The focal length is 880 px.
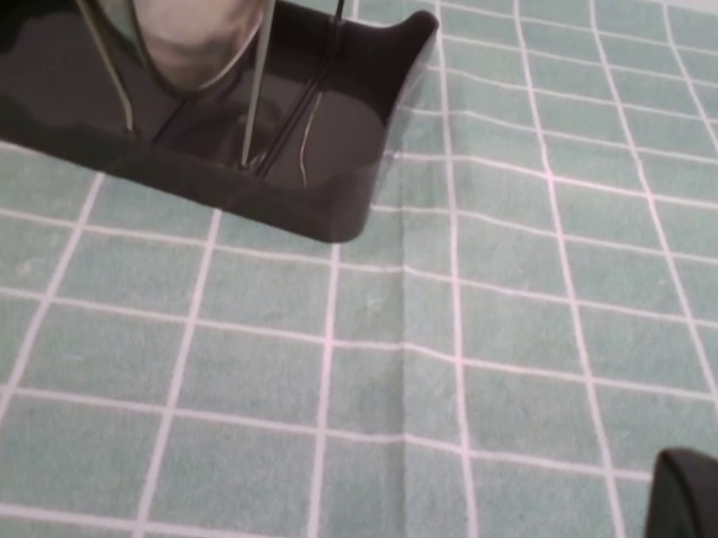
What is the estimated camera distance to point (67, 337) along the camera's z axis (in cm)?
29.3

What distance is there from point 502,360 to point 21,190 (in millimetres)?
193

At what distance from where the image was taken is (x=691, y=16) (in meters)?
0.57

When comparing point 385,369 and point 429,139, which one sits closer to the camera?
point 385,369

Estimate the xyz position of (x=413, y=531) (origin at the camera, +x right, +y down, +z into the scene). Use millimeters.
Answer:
(16, 79, 266)

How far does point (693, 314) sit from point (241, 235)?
0.611 feet

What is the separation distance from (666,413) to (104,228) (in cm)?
21.7

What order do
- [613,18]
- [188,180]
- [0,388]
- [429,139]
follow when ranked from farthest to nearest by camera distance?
[613,18]
[429,139]
[188,180]
[0,388]

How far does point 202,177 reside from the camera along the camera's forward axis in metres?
0.34

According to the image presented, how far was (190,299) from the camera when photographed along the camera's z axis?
315 millimetres

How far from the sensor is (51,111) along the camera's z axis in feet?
1.19

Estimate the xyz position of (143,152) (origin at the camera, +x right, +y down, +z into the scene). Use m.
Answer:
(-0.084, -0.045, 0.346)

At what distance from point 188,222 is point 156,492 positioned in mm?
119

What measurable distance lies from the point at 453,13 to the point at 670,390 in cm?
27.2

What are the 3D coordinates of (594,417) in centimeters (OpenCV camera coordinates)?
(8.3, 5.3, 31.2)

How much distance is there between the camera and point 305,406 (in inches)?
11.49

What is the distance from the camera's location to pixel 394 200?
37.8 cm

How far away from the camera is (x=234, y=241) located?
0.34 meters

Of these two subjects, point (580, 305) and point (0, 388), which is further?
point (580, 305)

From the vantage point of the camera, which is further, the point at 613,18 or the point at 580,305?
the point at 613,18

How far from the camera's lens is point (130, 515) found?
253mm

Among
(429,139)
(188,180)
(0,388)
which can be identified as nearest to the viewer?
(0,388)

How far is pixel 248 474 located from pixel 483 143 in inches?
8.55
